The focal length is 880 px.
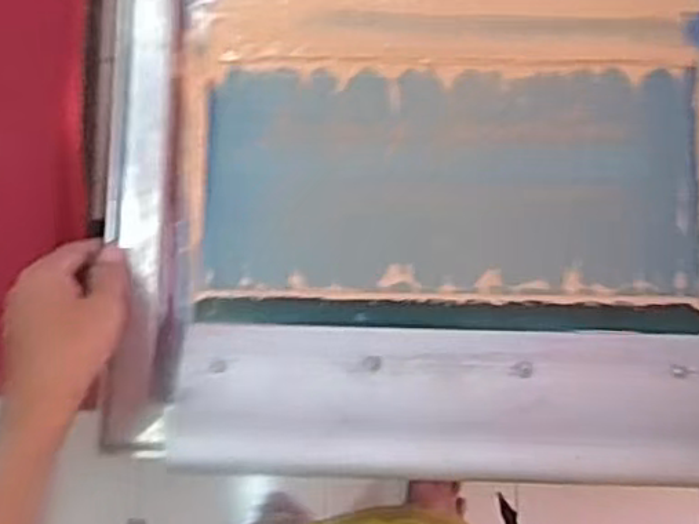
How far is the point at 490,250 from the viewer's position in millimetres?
619

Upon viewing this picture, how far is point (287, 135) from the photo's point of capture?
63.6 cm

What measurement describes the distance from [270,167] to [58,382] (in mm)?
209

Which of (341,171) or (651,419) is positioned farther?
(341,171)

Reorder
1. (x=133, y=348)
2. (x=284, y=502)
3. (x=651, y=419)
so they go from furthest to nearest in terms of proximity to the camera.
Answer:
(x=284, y=502), (x=133, y=348), (x=651, y=419)

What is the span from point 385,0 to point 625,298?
0.902 ft

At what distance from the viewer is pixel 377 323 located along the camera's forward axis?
59.8cm

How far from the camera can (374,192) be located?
626 millimetres

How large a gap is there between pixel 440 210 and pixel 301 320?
125mm

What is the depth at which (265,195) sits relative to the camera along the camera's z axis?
2.068ft

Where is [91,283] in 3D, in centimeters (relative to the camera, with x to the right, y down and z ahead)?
(-16.5, 1.4, 57.2)

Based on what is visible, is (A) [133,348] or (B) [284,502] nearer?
(A) [133,348]

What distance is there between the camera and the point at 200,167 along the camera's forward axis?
2.088ft

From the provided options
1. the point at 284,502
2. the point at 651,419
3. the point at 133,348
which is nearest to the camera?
the point at 651,419

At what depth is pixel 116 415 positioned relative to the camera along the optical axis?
1.940 feet

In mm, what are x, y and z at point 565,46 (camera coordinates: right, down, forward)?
(156, -156, 634)

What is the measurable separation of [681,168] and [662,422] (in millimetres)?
183

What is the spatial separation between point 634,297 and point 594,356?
0.06 meters

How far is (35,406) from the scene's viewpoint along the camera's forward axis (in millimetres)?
521

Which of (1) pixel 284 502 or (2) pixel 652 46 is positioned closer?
(2) pixel 652 46

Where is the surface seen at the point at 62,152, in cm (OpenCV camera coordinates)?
(-21.0, -8.0, 65.3)

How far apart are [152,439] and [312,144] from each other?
0.23m

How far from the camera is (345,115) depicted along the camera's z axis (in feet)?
2.08
